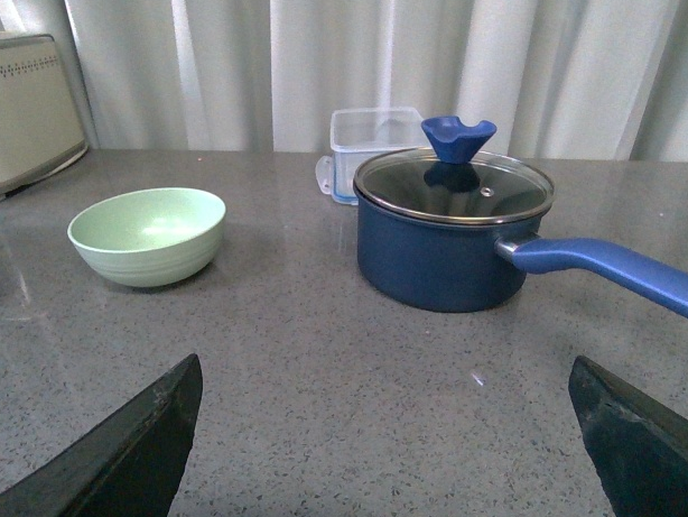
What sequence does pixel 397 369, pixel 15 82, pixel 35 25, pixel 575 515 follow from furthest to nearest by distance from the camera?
pixel 35 25, pixel 15 82, pixel 397 369, pixel 575 515

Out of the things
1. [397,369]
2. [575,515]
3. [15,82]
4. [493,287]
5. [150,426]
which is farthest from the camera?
[15,82]

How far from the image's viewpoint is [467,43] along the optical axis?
2.233 ft

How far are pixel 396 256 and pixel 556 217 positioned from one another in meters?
0.289

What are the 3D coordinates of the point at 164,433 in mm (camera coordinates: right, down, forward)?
(-33, 32, 81)

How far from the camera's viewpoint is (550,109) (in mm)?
732

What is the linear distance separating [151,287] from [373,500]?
0.277m

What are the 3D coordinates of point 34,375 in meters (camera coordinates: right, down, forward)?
(-0.221, 0.083, 0.312)

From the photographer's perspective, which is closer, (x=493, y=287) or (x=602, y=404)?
(x=602, y=404)

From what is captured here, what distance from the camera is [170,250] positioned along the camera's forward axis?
364mm

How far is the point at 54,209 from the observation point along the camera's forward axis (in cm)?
55.9

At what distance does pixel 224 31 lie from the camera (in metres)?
0.680

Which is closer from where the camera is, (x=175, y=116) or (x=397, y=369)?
(x=397, y=369)

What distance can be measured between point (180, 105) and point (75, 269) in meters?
0.415

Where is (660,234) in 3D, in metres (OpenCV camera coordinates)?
(0.364, -0.027, 0.511)

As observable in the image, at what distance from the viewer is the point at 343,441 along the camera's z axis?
10.47 inches

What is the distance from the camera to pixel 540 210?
0.341 m

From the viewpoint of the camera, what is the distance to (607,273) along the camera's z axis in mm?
268

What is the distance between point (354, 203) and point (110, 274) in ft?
0.982

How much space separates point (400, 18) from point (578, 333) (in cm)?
51.5

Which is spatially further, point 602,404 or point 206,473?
point 206,473

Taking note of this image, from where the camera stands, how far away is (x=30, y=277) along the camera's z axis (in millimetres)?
420

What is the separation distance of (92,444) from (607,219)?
1.977 feet
